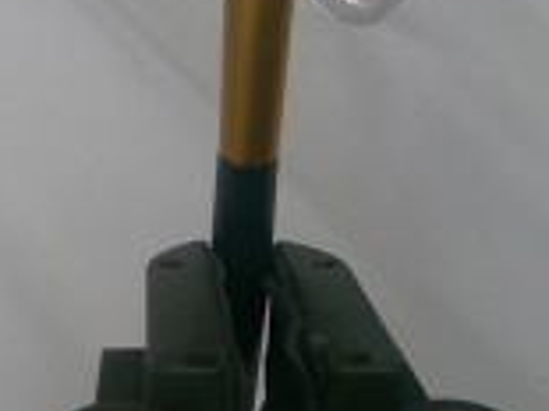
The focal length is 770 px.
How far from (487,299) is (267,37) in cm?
12.6

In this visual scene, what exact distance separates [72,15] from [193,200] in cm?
5.7

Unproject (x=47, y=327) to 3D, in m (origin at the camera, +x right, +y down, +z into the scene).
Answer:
(-0.054, 0.029, 0.176)

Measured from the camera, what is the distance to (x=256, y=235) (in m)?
0.087

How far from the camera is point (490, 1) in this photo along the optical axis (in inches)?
7.97

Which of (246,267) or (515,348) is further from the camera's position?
(515,348)

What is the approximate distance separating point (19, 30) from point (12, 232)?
0.171 ft

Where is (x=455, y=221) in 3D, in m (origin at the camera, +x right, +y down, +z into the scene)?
(0.042, 0.004, 0.189)

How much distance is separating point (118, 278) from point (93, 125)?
38mm

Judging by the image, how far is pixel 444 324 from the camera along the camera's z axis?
0.183m

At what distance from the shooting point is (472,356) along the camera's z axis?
182 mm

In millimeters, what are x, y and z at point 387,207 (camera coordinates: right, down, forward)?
(26, 1, 189)

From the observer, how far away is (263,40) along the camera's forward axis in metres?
0.076

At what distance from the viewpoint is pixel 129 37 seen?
0.194 metres

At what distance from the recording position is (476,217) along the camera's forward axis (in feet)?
0.623

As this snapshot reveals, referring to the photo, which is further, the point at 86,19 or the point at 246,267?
the point at 86,19

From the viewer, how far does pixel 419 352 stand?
0.595 ft

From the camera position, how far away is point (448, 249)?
0.188 metres

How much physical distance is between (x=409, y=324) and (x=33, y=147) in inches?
3.92

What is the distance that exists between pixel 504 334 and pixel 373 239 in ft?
0.121
